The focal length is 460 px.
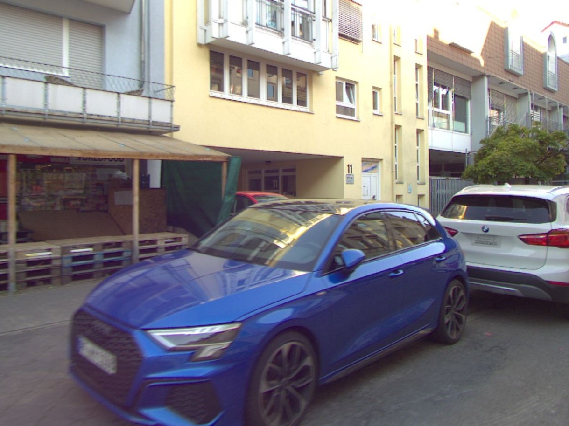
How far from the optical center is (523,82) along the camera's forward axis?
1020 inches

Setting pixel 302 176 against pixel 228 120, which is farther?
pixel 302 176

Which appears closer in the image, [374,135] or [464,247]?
[464,247]

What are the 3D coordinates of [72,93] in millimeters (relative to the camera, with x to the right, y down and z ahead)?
(-4206, -2281, 8678)

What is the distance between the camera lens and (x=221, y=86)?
12822 mm

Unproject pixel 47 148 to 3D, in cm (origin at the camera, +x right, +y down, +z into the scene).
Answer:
(-354, -91, 653)

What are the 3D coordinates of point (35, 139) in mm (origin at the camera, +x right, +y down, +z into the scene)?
(-3968, -1128, 6936)

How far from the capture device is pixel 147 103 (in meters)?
10.9

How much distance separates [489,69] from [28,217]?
82.3 ft

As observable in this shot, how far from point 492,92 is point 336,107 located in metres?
16.9

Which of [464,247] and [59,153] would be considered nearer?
[464,247]

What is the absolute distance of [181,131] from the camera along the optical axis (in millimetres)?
11786

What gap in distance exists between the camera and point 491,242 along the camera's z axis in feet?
19.6

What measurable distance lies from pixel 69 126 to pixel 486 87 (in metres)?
23.8

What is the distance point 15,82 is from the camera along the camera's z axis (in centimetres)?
789

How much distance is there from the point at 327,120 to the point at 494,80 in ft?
57.6

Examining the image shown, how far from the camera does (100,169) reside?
1058 cm

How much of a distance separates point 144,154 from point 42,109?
313cm

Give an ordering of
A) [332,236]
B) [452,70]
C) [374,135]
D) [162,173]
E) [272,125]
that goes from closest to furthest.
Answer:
[332,236] < [162,173] < [272,125] < [374,135] < [452,70]

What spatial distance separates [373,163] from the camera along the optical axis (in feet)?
61.5

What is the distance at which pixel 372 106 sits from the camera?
18180 mm

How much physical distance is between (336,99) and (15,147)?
12.1 m

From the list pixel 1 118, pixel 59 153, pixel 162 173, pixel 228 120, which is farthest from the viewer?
pixel 228 120
